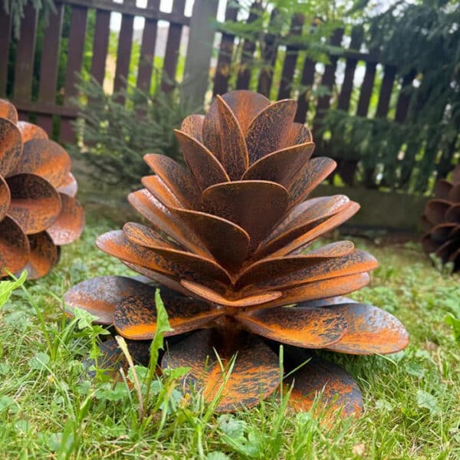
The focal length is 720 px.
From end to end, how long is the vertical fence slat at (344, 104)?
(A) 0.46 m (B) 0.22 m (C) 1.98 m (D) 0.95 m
D
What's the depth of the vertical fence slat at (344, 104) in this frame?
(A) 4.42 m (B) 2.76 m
A
